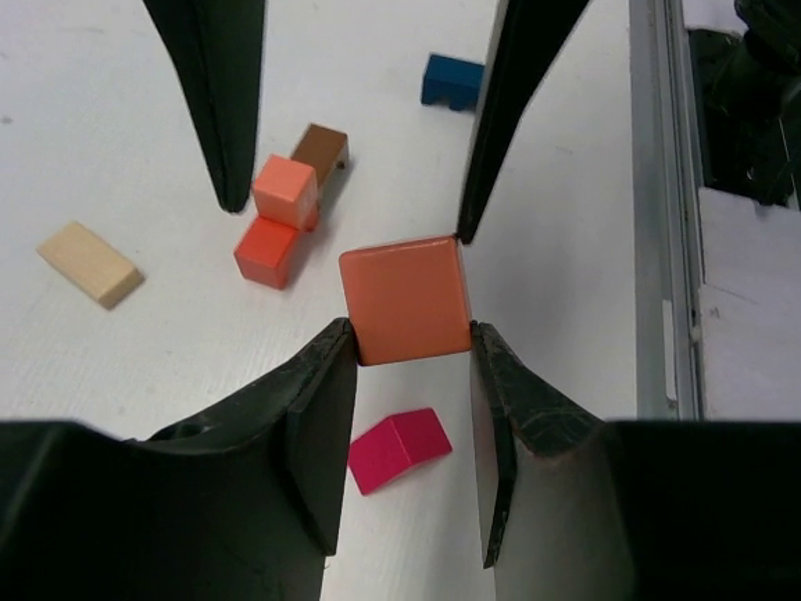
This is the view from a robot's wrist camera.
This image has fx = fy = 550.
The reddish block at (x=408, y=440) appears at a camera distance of 294 millimetres.
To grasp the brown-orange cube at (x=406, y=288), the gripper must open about 30 millimetres.
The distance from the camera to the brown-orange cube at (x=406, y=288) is 137 millimetres.
